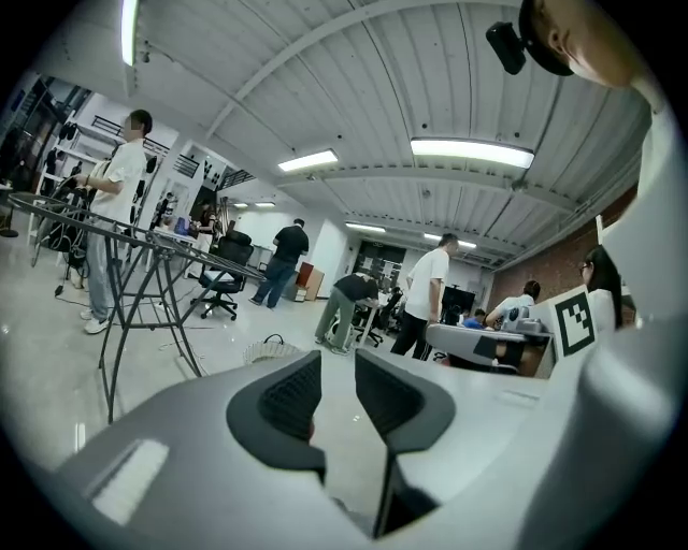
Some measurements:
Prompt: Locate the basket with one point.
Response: [268, 346]

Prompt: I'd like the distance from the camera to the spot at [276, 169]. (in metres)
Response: 3.37m

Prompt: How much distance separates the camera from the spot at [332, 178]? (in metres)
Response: 2.85m

